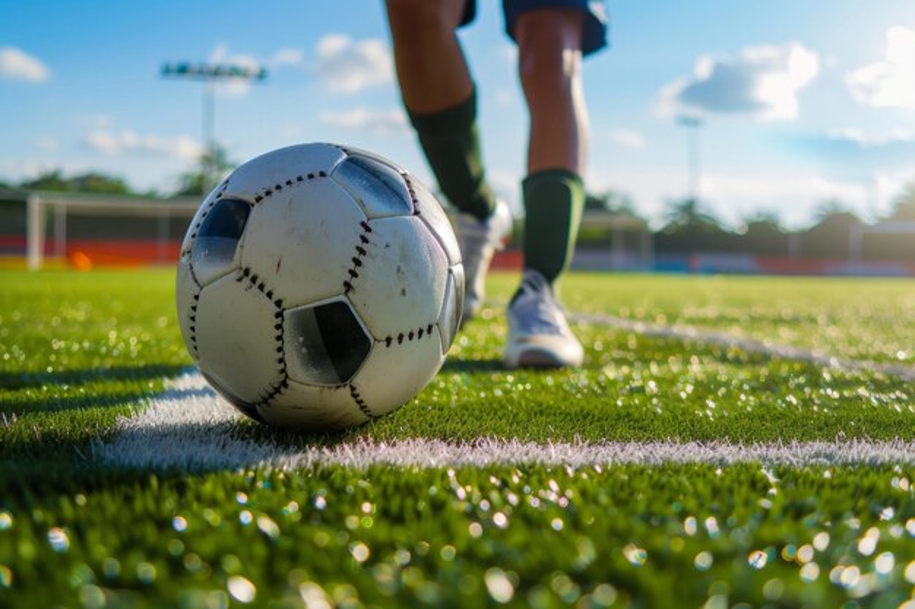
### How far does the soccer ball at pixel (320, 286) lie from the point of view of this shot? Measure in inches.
36.9

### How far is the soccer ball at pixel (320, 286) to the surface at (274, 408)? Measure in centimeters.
10.1

